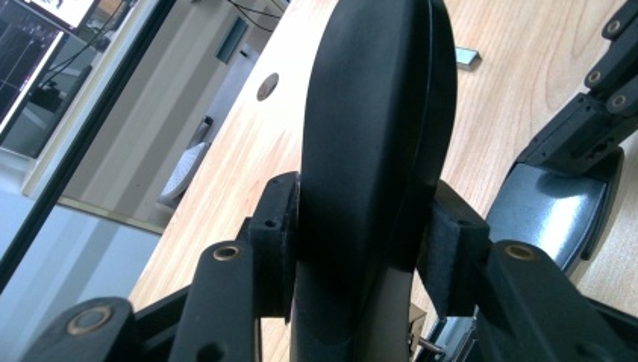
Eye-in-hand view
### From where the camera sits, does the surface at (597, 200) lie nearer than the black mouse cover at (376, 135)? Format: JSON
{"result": false}

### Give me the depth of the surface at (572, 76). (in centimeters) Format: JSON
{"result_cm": 20.6}

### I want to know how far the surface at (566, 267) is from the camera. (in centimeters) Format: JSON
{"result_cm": 15.9}

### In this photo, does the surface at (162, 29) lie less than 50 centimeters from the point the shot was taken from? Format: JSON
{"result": false}

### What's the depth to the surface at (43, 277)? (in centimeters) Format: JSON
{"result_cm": 117.6}

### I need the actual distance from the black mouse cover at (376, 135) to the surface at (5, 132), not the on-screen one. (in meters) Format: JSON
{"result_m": 1.888}

